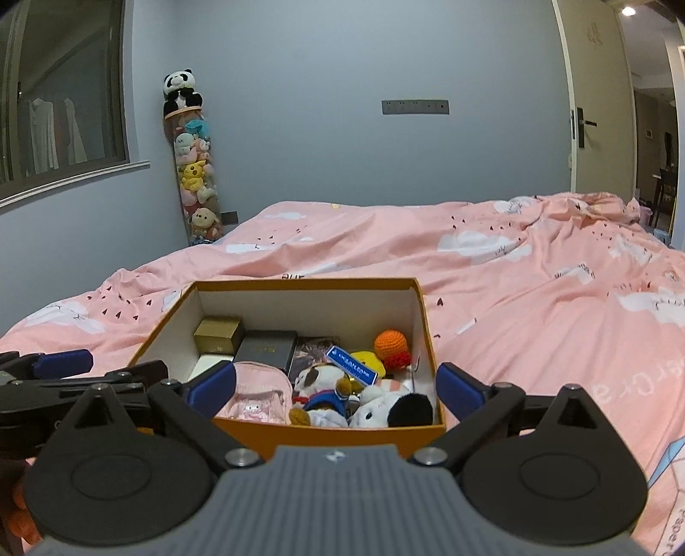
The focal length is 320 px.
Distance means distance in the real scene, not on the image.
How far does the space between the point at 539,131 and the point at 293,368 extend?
2045 mm

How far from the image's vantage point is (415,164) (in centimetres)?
182.1

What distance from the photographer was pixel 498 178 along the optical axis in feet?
5.692

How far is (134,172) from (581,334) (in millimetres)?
2021

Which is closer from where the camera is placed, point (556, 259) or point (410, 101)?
point (556, 259)

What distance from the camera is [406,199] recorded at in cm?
191.4

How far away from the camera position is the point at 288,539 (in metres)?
0.036

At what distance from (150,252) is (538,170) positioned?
2.447 metres

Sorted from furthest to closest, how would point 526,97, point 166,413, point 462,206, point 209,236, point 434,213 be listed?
point 209,236 > point 526,97 > point 462,206 > point 434,213 > point 166,413

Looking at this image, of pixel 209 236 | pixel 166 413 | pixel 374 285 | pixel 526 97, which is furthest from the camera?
pixel 209 236

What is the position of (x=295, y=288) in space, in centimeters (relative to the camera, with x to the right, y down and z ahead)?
(-5.2, -0.1, 39.7)

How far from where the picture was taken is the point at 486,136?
1.650 meters

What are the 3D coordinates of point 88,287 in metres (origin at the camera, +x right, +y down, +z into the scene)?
(-1.214, -0.010, 1.229)

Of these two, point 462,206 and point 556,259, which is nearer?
point 556,259

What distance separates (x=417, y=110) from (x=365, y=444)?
1.955m

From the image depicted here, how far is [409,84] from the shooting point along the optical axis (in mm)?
1630

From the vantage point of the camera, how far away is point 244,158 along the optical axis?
1951 millimetres

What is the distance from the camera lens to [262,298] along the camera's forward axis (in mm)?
408

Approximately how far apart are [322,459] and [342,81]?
6.848 ft

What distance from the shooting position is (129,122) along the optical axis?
1441 millimetres

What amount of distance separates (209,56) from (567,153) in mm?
2453

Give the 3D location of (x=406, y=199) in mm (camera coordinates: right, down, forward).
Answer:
(433, -558, 1913)

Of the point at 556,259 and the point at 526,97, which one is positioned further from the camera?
the point at 526,97
